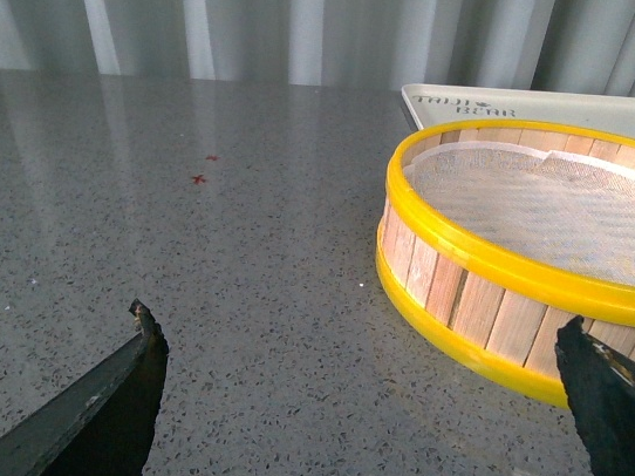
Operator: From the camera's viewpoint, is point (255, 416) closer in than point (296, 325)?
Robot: Yes
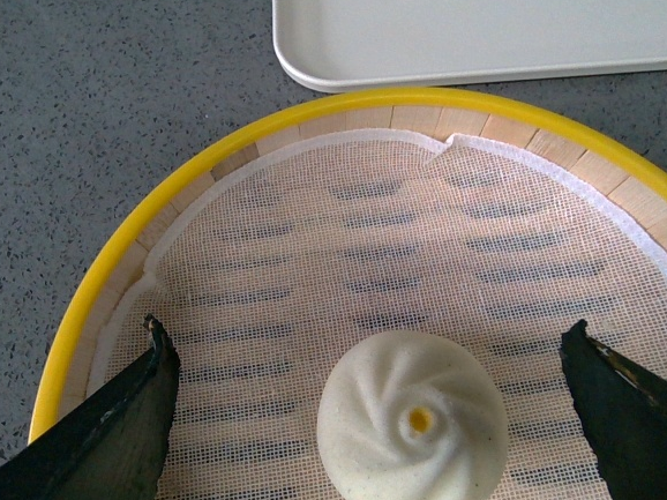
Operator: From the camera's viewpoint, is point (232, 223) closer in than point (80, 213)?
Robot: Yes
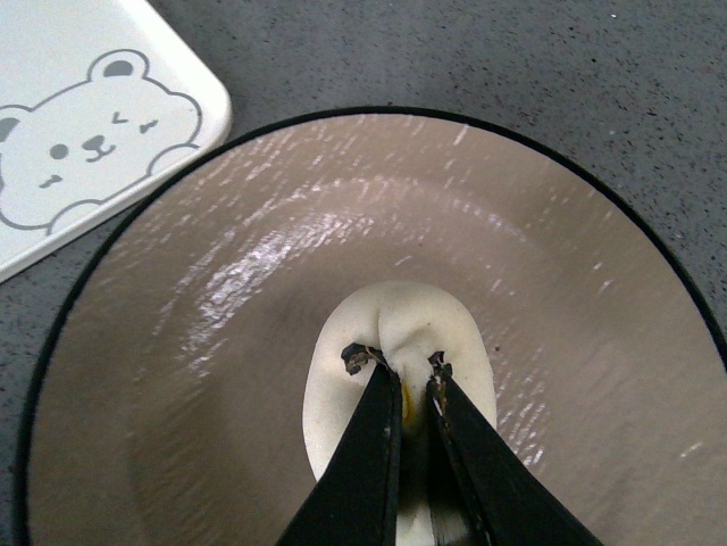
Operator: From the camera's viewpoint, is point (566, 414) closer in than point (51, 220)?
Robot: Yes
